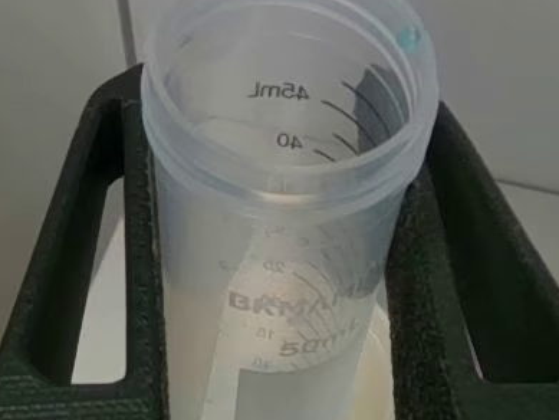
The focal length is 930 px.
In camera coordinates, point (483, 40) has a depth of 0.402 m.
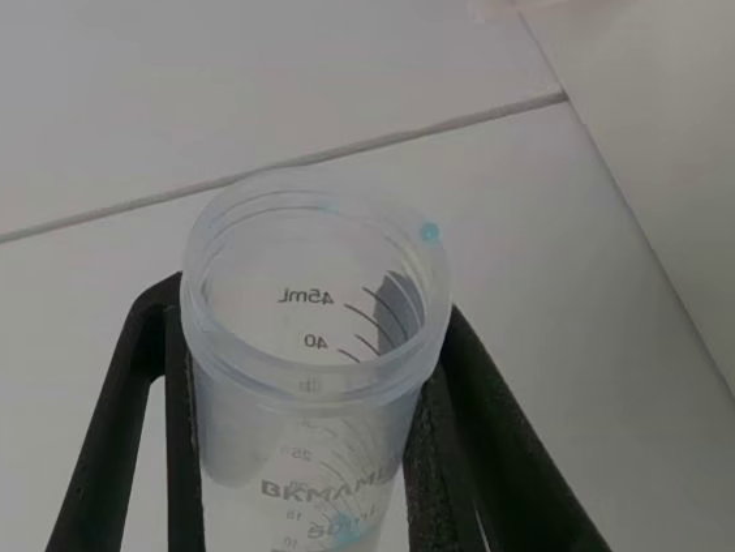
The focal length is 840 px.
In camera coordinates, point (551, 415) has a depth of 0.365 m.
